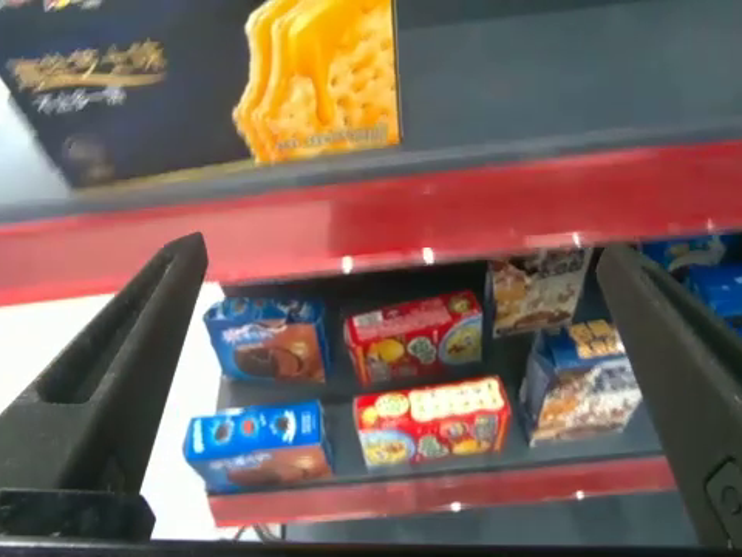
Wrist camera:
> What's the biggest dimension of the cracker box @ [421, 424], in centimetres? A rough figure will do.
14 cm
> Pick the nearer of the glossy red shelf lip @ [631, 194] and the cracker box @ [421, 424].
the glossy red shelf lip
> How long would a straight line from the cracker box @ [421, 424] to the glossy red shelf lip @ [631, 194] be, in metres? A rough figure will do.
0.30 m
